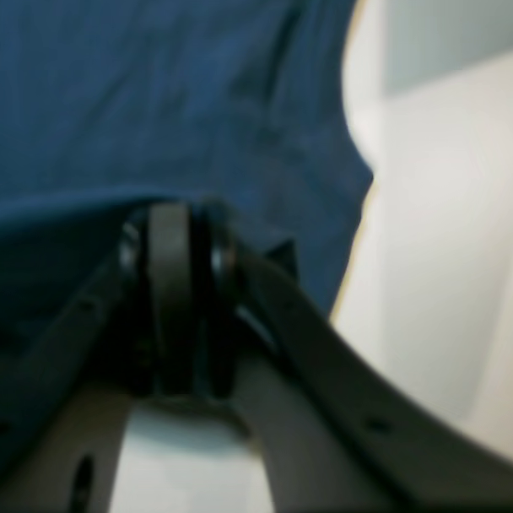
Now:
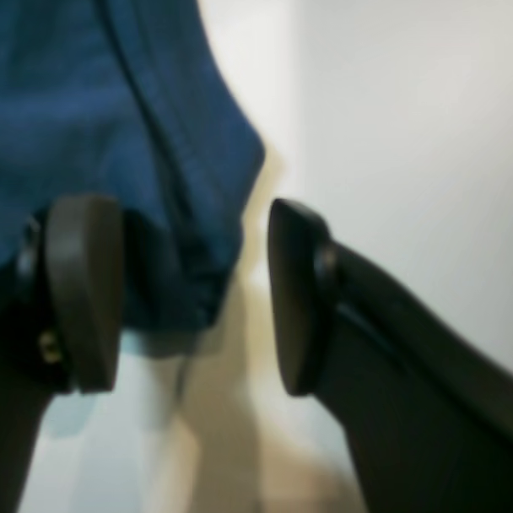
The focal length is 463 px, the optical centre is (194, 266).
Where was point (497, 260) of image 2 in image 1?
[474, 231]
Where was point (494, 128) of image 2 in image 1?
[472, 165]
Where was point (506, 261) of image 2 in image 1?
[478, 232]
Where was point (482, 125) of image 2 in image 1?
[466, 162]
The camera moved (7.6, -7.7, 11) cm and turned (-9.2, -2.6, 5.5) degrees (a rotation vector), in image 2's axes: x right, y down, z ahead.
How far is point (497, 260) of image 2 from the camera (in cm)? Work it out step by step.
Match in image 1: (474, 231)
Lens distortion: small
Corrected for the turn = (474, 231) rotated by (9.2, 2.6, -5.5) degrees = (504, 123)
Parallax in y = 123 - 260 = -137 px
Pixels from centre = 123 - 266 = -143 px
Depth = (focal length * move down - pixels from centre * move ahead) / parallax = (463 * (-7.7) - (-143) * 11) / (-137) = (-3565.1 - (-1573)) / (-137) = -1992.1 / (-137) = 14.5 cm
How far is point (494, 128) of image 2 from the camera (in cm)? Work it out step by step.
Match in image 1: (472, 165)
Lens distortion: small
Corrected for the turn = (472, 165) rotated by (9.2, 2.6, -5.5) degrees = (502, 49)
Parallax in y = 49 - 128 = -79 px
Pixels from centre = 49 - 266 = -217 px
Depth = (focal length * move down - pixels from centre * move ahead) / parallax = (463 * (-7.7) - (-217) * 11) / (-79) = (-3565.1 - (-2387)) / (-79) = -1178.1 / (-79) = 14.9 cm
